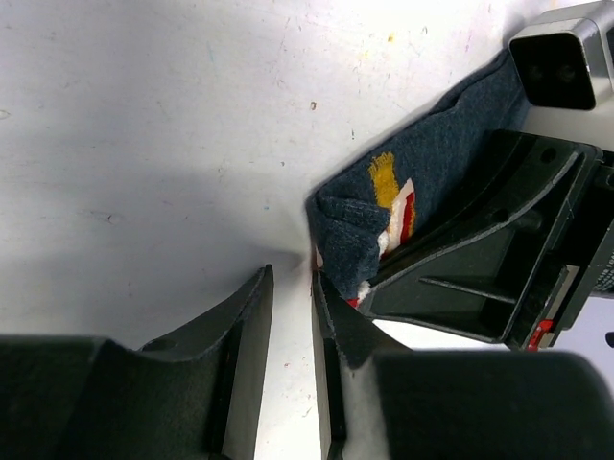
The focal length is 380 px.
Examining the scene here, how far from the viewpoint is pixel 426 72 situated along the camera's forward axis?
6.49 inches

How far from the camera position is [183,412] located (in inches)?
2.06

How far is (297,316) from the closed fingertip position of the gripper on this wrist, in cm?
3.7

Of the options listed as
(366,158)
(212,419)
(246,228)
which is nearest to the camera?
(212,419)

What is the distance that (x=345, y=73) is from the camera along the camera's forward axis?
5.34 inches

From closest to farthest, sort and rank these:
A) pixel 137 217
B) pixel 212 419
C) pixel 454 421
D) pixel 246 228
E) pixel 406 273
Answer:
pixel 454 421
pixel 212 419
pixel 137 217
pixel 246 228
pixel 406 273

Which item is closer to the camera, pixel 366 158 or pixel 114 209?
pixel 114 209

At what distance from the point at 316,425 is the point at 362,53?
0.124m

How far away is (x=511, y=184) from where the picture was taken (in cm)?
17.6

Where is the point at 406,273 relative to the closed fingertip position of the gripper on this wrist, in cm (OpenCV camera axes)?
(5.3, 0.2, 2.7)

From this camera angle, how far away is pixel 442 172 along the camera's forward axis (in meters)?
0.185

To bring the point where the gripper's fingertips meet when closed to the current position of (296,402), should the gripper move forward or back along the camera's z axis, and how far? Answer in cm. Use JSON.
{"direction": "forward", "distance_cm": 6.3}

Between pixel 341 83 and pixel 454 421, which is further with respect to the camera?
pixel 341 83

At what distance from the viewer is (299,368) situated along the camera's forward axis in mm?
198

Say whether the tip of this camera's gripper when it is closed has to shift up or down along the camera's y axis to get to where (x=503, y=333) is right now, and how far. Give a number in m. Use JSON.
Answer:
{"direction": "down", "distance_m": 0.033}

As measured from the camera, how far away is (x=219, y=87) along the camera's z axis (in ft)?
0.352

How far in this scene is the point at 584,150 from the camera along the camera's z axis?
0.159 meters

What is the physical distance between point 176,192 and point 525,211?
5.76 inches

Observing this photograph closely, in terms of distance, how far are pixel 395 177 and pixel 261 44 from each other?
0.083m

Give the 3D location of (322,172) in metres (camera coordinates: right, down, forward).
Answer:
(0.007, -0.024, 0.149)

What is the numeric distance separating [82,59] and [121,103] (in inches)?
0.48

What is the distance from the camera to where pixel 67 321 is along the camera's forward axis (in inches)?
4.19

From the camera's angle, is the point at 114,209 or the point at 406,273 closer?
the point at 114,209

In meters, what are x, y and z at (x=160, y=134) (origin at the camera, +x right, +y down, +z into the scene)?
(-0.040, -0.027, 0.102)

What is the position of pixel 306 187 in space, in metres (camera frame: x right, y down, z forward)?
(0.000, -0.018, 0.146)
